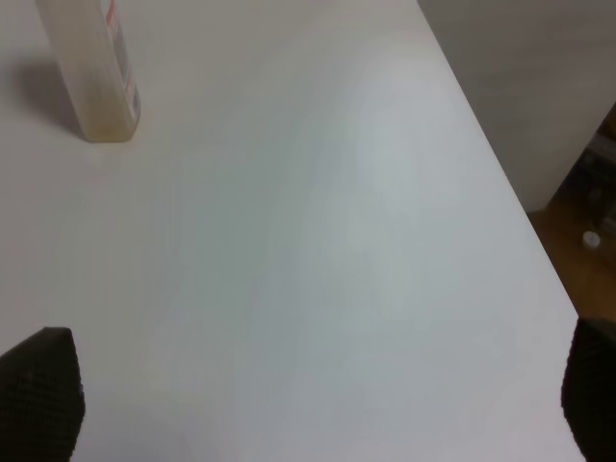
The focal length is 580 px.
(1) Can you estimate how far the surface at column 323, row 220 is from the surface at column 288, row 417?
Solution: 15.5cm
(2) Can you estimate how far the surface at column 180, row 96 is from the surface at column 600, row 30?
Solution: 87.3cm
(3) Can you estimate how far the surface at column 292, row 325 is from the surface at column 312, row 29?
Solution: 35.4cm
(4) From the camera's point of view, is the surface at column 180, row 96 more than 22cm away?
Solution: yes
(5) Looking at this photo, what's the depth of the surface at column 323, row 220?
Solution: 43.5cm
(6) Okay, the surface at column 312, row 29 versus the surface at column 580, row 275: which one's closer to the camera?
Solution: the surface at column 312, row 29
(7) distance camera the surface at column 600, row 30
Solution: 105.6cm
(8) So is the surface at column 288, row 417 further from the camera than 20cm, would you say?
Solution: yes
